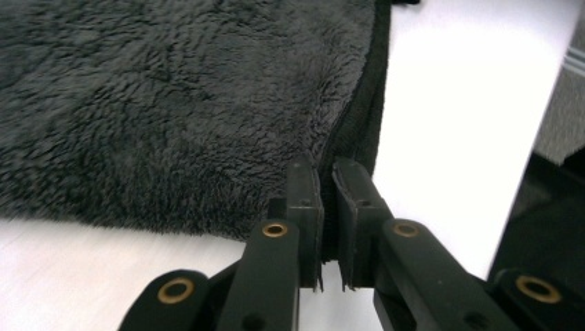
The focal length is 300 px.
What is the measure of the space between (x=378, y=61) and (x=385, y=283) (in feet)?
0.353

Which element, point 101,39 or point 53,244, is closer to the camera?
point 53,244

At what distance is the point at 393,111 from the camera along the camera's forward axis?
14.6 centimetres

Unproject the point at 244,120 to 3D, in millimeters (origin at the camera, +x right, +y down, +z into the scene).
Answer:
(-21, -19, 129)

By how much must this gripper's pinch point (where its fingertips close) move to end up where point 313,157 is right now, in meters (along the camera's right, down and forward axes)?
(-0.001, -0.010, 0.004)

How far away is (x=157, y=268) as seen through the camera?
0.393 feet

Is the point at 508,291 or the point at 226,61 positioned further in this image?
the point at 226,61

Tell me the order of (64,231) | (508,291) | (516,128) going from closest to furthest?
1. (508,291)
2. (64,231)
3. (516,128)

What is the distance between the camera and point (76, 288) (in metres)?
0.116

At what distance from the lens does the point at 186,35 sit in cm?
15.1

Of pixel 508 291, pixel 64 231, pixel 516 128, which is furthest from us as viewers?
pixel 516 128

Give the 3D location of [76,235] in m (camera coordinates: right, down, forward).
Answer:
(-0.084, 0.027, 0.116)

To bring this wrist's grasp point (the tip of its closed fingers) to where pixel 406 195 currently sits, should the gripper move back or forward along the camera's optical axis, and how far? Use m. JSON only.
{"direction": "forward", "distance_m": 0.019}

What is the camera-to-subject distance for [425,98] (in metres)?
0.149

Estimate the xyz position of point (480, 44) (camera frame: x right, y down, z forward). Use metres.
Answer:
(0.103, -0.066, 0.163)

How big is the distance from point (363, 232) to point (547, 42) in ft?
0.575

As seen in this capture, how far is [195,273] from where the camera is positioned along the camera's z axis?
0.196 ft

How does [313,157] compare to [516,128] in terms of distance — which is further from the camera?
[516,128]

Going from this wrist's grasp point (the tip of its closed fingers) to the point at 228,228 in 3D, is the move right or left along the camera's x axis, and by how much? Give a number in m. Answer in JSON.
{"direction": "left", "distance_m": 0.032}

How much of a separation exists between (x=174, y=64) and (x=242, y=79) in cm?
3.3

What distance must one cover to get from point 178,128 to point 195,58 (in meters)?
0.041

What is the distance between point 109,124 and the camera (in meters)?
0.123

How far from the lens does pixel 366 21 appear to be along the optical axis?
15.9 centimetres

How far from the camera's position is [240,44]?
0.152m

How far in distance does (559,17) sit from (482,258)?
0.152 metres

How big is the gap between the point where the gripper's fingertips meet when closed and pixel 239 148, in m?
0.035

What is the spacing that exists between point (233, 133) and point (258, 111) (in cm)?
1.6
